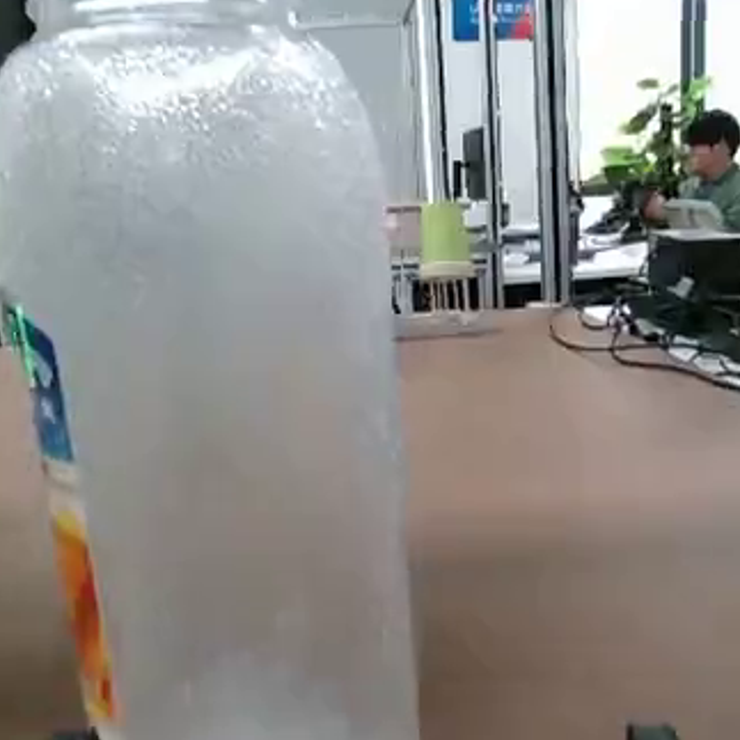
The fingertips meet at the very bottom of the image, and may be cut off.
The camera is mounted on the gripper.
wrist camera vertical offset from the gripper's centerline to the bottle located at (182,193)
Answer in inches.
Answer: Up by 3.8 in
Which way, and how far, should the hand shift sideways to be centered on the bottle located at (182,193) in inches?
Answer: Left by 1.4 in
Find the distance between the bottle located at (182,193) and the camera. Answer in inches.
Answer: 6.3 in
